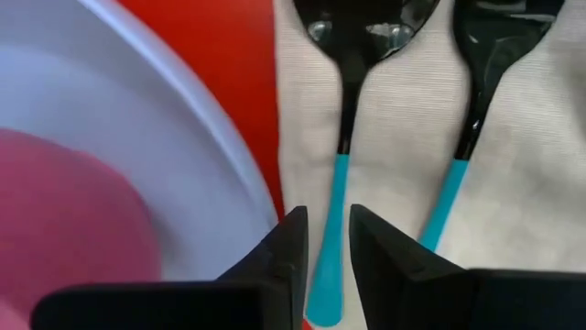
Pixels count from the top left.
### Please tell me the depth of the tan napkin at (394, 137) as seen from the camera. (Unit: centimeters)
10.2 centimeters.

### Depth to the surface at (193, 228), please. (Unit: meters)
0.174 meters.

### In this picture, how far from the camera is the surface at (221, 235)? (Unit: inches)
6.7 inches.

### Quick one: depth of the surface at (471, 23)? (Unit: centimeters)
8.0 centimeters.

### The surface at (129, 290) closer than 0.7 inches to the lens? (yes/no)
No.

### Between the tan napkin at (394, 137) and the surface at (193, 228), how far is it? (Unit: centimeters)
12.7 centimeters.

